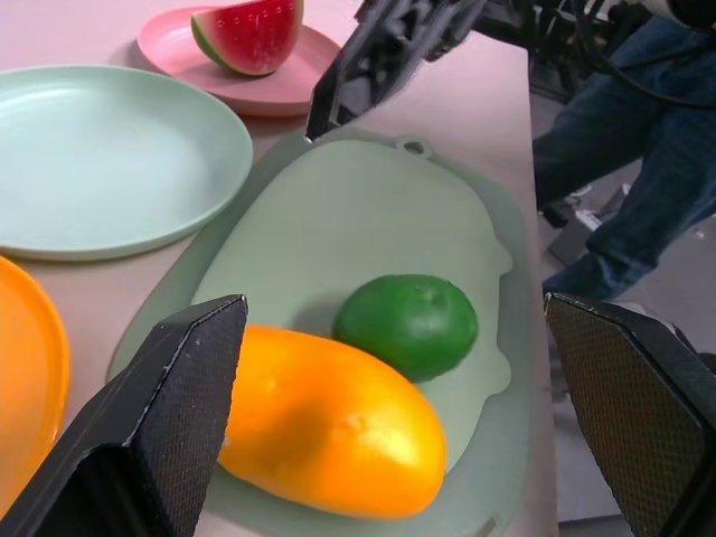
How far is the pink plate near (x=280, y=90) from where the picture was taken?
13.9 in
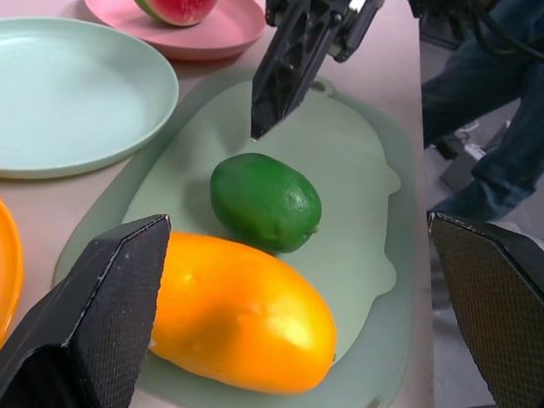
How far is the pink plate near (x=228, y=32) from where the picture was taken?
14.7 in
